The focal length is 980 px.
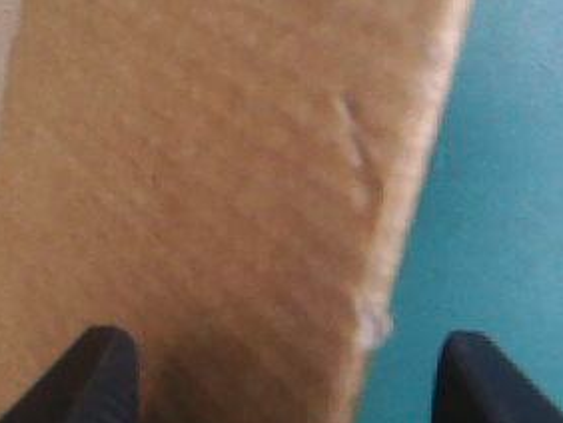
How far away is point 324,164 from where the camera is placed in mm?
107

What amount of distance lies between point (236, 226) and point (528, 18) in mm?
94

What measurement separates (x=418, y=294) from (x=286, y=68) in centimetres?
10.1

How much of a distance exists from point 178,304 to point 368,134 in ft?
0.143

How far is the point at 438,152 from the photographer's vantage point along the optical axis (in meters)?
0.197

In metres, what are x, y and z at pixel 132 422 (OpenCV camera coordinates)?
(-0.017, 0.024, 0.116)

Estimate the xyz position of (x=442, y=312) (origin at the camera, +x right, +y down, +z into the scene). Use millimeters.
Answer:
(33, 21, 206)

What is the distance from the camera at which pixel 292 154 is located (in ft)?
0.368

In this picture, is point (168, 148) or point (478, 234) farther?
point (478, 234)

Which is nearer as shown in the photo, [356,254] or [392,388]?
[356,254]

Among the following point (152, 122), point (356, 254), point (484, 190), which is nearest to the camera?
point (356, 254)

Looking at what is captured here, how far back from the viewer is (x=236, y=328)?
4.77 inches

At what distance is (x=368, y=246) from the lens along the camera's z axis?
102 millimetres

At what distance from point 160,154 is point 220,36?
0.021 m

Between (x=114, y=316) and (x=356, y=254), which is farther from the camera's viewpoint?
(x=114, y=316)

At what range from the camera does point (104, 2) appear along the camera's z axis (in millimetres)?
157

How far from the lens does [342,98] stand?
0.345 feet

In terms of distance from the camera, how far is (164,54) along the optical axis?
0.139 m

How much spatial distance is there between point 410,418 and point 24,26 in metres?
0.113

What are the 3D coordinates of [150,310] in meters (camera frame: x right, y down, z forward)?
(-0.018, 0.014, 0.140)

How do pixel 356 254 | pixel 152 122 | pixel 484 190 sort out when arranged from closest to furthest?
pixel 356 254 → pixel 152 122 → pixel 484 190

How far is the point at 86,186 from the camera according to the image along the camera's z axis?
160 mm

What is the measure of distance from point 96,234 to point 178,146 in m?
0.030
